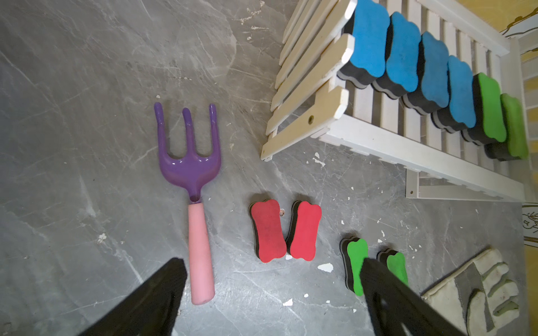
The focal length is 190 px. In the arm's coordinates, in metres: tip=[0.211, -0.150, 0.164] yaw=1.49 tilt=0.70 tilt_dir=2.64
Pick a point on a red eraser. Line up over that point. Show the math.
Red eraser: at (264, 211)
Spot straight below the gripper: (230, 223)
Error right in the picture: about 0.041 m
Error up in the picture: about 0.015 m
Picture right, in the arm's axes = (cos(yaw), sin(yaw)) = (cos(1.49), sin(1.49)) = (0.081, 0.997)
Picture up, in the arm's axes = (-sin(yaw), cos(yaw)) = (-0.997, 0.081)
Move = error right * picture right + error up * picture up = 0.041 * (0.081, 0.997) + 0.015 * (-0.997, 0.081) = (-0.012, 0.042) m
Goal = tip + move = (0.211, -0.150) + (-0.012, 0.042) = (0.199, -0.108) m
Length of the move = sqrt((-0.012)^2 + 0.042^2) = 0.044 m
Lined up before the move (within 0.02 m)? 0.044 >= 0.02, so no
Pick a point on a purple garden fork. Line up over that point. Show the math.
Purple garden fork: at (189, 172)
Spot straight below the gripper: (230, 223)
Error right in the picture: about -0.052 m
Error up in the picture: about 0.061 m
Picture right, in the arm's axes = (cos(yaw), sin(yaw)) = (cos(1.49), sin(1.49)) = (0.081, 0.997)
Picture up, in the arm's axes = (-sin(yaw), cos(yaw)) = (-0.997, 0.081)
Move = error right * picture right + error up * picture up = -0.052 * (0.081, 0.997) + 0.061 * (-0.997, 0.081) = (-0.065, -0.047) m
Goal = tip + move = (0.211, -0.150) + (-0.065, -0.047) = (0.146, -0.197) m
Length of the move = sqrt((-0.065)^2 + (-0.047)^2) = 0.080 m
Lined up before the move (within 0.02 m)? 0.080 >= 0.02, so no
